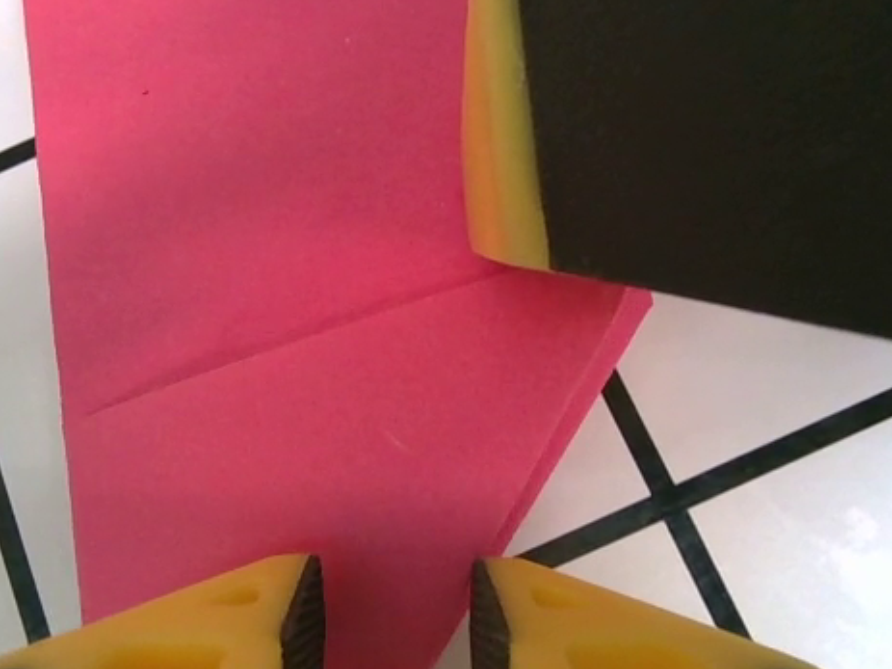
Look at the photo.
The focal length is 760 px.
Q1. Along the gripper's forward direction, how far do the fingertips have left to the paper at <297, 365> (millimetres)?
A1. Looks like 35 mm.

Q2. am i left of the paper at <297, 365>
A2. nope

